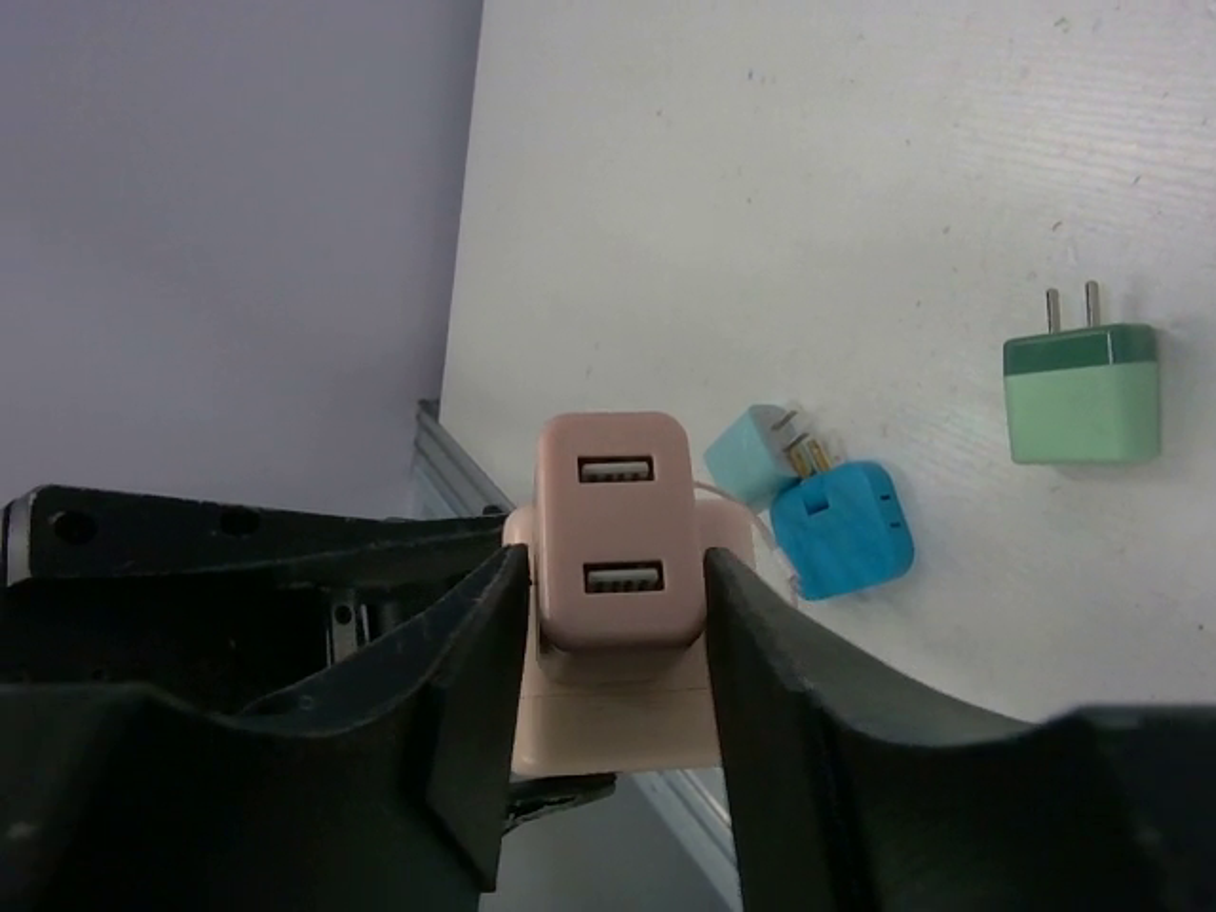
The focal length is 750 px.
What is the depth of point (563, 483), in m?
0.121
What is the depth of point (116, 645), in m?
0.172
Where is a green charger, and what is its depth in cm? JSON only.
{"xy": [1083, 388], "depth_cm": 24.1}
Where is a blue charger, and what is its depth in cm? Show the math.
Location: (842, 532)
Endpoints: (822, 473), (860, 587)
Span in the image = √((860 − 822)² + (587 − 473)²) = 120 px
Physical span ≈ 5.4 cm
Depth = focal length × physical span ÷ span in the image = 750 × 5.4 ÷ 120 = 33.8 cm
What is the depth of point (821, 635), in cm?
9.5
